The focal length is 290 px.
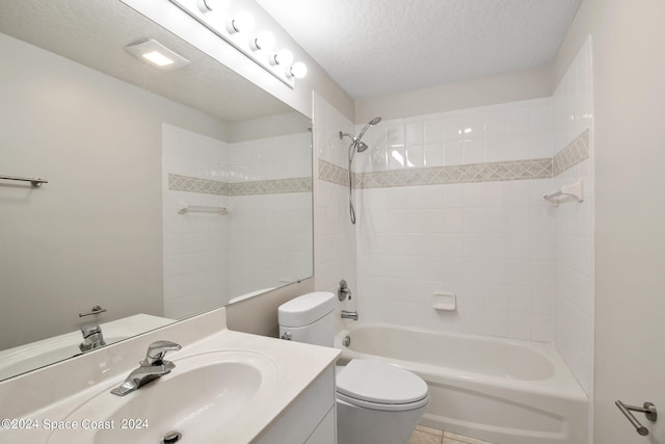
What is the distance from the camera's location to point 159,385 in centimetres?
79

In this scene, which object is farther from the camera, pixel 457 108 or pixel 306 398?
pixel 457 108

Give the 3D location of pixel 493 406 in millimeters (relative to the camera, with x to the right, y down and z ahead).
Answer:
(895, 1025, 1601)

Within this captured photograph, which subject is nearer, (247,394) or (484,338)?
(247,394)

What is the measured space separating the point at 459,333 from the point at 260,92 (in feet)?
7.09

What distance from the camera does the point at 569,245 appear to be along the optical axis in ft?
5.50

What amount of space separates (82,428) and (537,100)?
2745 mm

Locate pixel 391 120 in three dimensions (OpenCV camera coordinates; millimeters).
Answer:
(494, -857, 2416)

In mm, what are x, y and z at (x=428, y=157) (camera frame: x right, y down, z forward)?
(768, -515, 2295)

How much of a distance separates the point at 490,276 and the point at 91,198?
234 centimetres

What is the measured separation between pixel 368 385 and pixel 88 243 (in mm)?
1310

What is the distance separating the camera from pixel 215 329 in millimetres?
1152

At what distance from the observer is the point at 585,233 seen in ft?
4.70

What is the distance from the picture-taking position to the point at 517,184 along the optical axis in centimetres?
207

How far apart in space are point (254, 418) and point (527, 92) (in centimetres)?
250

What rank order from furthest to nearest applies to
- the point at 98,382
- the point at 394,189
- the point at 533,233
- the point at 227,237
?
1. the point at 394,189
2. the point at 533,233
3. the point at 227,237
4. the point at 98,382

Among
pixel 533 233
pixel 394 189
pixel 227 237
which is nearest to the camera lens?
pixel 227 237

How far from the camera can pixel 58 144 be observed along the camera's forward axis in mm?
735

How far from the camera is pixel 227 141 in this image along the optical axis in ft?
4.28

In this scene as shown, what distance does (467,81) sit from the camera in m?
2.20

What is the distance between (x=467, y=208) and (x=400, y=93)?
1090 mm

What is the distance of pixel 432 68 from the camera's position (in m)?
2.02

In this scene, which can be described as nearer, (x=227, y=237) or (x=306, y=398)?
(x=306, y=398)
